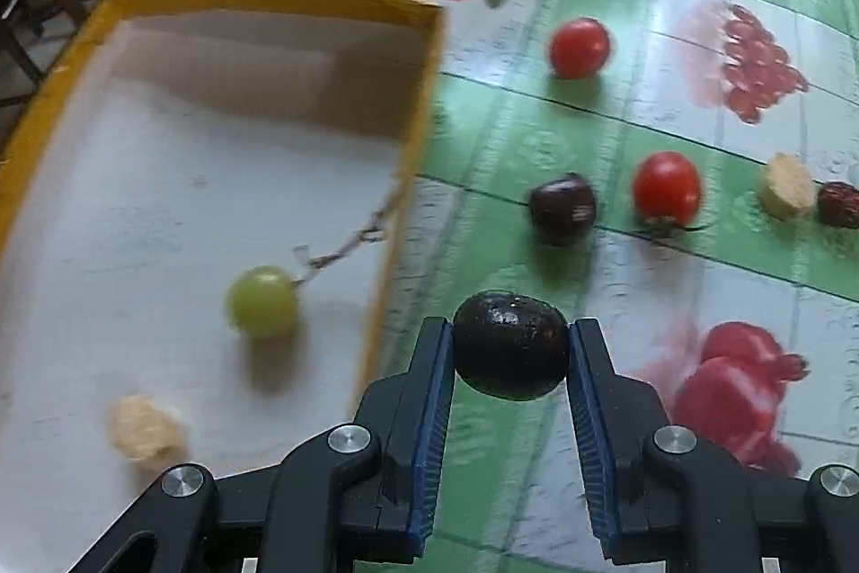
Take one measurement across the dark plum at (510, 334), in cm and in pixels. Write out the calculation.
Actual span: about 2.4 cm
Edge pixels: (510, 291), (510, 400)
Apparent span = 400 - 291 = 109 px
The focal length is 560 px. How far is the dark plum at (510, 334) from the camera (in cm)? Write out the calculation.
Distance = focal length * actual span / apparent span = 560 * 2.4 / 109 = 12.3 cm
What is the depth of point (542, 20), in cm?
28.5
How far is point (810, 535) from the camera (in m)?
0.061
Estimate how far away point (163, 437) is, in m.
0.156
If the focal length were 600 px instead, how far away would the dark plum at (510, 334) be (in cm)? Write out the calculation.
Distance = focal length * actual span / apparent span = 600 * 2.4 / 109 = 13.2 cm
